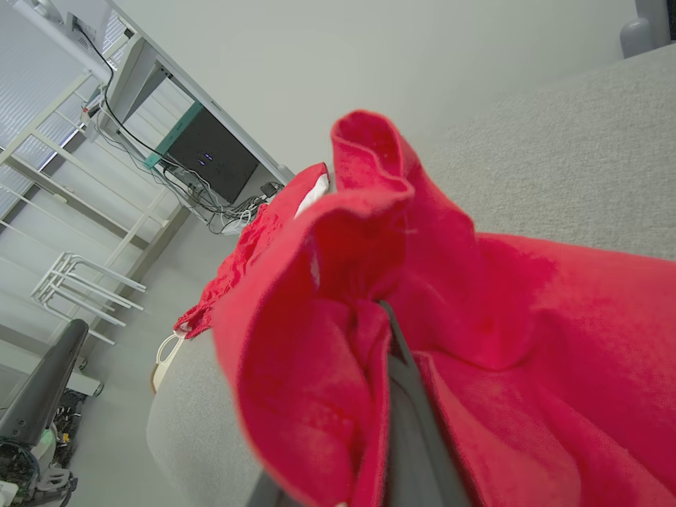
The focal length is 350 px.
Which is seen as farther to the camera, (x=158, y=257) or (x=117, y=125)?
(x=158, y=257)

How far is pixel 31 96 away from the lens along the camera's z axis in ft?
8.43

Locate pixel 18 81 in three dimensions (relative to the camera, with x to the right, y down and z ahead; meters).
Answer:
(-2.234, -1.205, 2.522)

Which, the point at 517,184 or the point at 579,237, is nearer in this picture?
the point at 579,237

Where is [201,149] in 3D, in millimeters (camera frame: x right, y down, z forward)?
(-851, -642, 2253)

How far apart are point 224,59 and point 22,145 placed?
2584mm

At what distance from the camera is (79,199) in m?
2.83

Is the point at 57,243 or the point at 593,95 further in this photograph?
the point at 57,243

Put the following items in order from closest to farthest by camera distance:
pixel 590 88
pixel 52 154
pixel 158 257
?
pixel 590 88 < pixel 52 154 < pixel 158 257

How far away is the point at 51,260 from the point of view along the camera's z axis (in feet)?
8.98

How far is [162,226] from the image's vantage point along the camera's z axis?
10.465ft

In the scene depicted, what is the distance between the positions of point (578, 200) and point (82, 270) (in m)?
3.26

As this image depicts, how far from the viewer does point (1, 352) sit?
2474mm

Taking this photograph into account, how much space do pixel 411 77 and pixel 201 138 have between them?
6.046 feet

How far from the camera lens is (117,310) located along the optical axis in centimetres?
284.2

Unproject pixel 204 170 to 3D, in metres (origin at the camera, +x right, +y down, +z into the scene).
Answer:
(-0.827, -0.510, 2.239)

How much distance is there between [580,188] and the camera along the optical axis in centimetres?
21.3

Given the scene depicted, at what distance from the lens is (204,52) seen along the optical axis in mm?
947

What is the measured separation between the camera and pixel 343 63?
0.79m

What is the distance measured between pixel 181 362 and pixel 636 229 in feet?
1.72

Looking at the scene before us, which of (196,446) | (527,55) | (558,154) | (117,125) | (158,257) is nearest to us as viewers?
(558,154)

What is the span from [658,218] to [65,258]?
3.20 m

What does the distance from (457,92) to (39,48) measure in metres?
3.19
